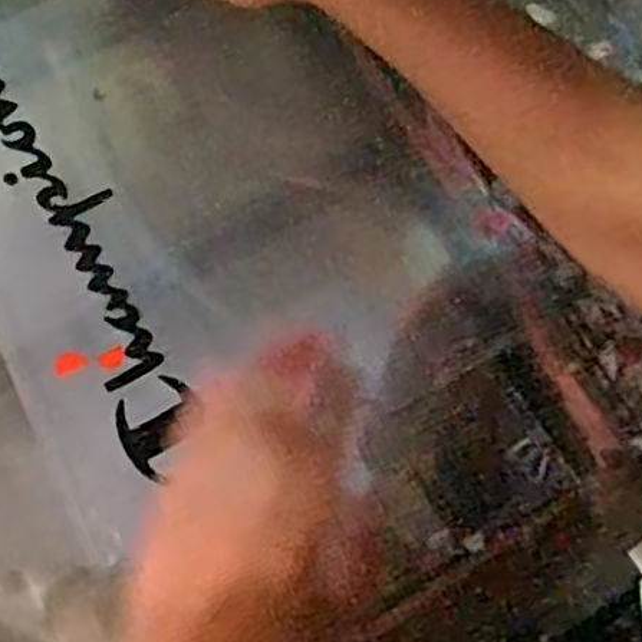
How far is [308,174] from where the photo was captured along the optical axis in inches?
21.33

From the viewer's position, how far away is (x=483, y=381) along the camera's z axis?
0.542 meters

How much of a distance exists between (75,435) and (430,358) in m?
0.206

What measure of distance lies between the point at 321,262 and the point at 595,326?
0.520 feet

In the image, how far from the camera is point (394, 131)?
21.53 inches

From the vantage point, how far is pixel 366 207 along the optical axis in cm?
54.3

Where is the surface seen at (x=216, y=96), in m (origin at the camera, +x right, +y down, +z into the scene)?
(-0.064, -0.136, 0.541)

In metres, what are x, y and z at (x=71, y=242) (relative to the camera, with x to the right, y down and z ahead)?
(-0.143, -0.045, 0.503)

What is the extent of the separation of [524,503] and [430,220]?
0.165m

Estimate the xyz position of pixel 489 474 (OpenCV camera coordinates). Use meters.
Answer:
(0.089, 0.083, 0.536)

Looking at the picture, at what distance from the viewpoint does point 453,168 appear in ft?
1.809

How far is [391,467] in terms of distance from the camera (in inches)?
21.04

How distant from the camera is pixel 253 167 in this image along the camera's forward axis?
21.35 inches

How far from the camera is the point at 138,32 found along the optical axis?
0.533 m

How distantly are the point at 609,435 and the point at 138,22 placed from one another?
0.363m

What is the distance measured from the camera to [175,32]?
0.536 meters
